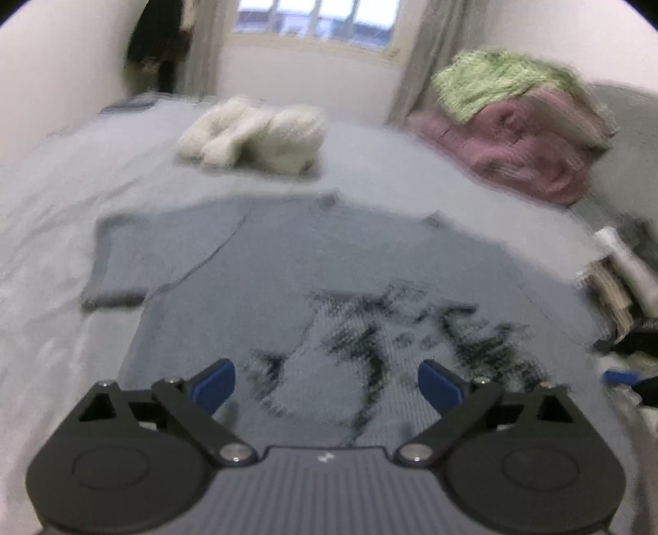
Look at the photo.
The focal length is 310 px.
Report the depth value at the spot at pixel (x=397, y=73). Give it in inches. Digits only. 73.8
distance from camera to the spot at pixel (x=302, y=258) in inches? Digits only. 11.4
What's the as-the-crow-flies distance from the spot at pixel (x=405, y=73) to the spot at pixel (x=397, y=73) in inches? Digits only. 6.4
